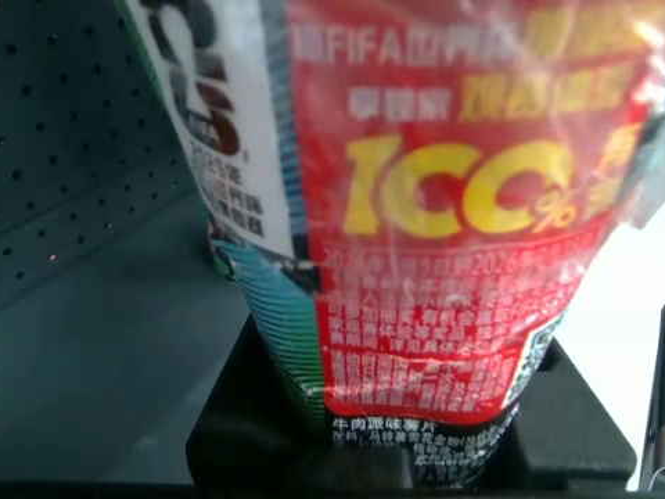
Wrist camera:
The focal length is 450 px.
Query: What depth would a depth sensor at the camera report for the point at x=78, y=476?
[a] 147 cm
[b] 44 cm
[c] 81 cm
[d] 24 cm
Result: d
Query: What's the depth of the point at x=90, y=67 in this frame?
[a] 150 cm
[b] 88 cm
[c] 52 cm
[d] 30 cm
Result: d
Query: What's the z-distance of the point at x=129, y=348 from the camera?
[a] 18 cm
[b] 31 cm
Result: b
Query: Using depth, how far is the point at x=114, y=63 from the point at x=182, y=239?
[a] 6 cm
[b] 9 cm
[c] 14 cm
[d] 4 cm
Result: c
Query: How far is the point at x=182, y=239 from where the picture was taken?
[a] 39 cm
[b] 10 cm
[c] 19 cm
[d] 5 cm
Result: a
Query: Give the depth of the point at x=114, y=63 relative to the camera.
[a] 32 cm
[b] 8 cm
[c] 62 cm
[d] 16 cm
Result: a
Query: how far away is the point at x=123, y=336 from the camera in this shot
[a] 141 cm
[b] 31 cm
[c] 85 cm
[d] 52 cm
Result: b
